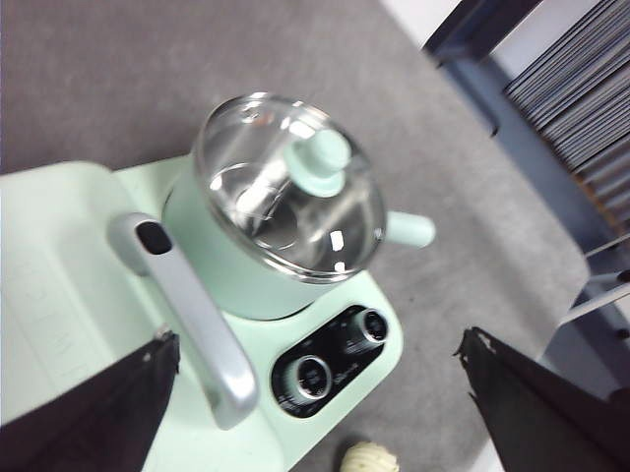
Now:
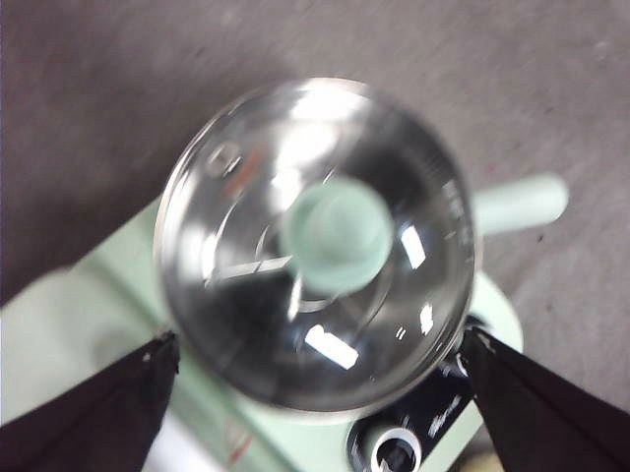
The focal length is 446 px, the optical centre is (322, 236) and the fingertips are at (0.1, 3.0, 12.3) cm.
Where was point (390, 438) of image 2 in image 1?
[312, 359]
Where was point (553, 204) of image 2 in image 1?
[425, 234]
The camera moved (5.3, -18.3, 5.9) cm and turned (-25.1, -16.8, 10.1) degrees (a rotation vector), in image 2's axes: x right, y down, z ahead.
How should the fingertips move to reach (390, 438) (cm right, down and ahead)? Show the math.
Same point in image 1: (312, 359)
Lens distortion: small
Corrected for the turn = (312, 359) rotated by (25.1, 16.8, -10.1) degrees = (451, 148)
Parallax in y = 148 - 438 = -290 px
Pixels from centre = 148 - 236 = -88 px
Depth = (focal length * move down - pixels from centre * move ahead) / parallax = (446 * (-18.3) - (-88) * 5.9) / (-290) = (-8161.8 - (-519.2)) / (-290) = -7642.6 / (-290) = 26.4 cm
Right of the camera = (x - centre x) * depth / focal length = (390 - 322) * 26.4 / 446 = 4.0 cm
Down from the camera = (y - centre y) * depth / focal length = (438 - 236) * 26.4 / 446 = 12.0 cm
Offset = (right, down, depth) - fingertips = (4.0, 12.0, 26.4) - (0.1, 3.0, 12.3) = (3.9, 9.0, 14.1) cm
Is that point where the fingertips would close? no
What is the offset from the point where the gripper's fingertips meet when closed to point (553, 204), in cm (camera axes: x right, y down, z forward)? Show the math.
Same point in image 1: (425, 234)
Lens distortion: small
Corrected for the turn = (425, 234) rotated by (25.1, 16.8, -10.1) degrees = (580, -29)
Parallax in y = -29 - 204 = -233 px
Pixels from centre = -29 - 236 = -265 px
Depth = (focal length * move down - pixels from centre * move ahead) / parallax = (446 * (-18.3) - (-265) * 5.9) / (-233) = (-8161.8 - (-1563.5)) / (-233) = -6598.3 / (-233) = 28.3 cm
Right of the camera = (x - centre x) * depth / focal length = (553 - 322) * 28.3 / 446 = 14.7 cm
Down from the camera = (y - centre y) * depth / focal length = (204 - 236) * 28.3 / 446 = -2.0 cm
Offset = (right, down, depth) - fingertips = (14.7, -2.0, 28.3) - (0.1, 3.0, 12.3) = (14.6, -5.0, 16.0) cm
Is that point where the fingertips would close? no
